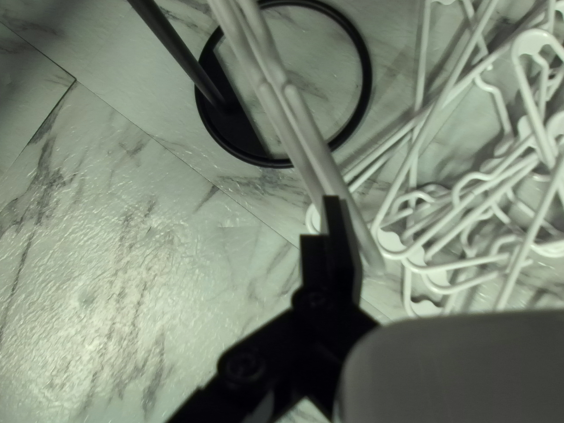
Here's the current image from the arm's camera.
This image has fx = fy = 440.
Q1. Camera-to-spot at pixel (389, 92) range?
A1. 40.2 cm

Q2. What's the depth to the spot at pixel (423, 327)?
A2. 8.0 cm

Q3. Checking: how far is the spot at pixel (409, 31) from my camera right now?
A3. 40.7 cm

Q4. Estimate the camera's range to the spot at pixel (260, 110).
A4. 41.7 cm

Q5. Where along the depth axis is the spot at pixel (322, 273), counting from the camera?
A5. 12.2 cm

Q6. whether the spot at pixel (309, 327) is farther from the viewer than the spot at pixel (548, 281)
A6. no

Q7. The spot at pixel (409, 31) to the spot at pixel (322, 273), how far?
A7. 35.1 cm

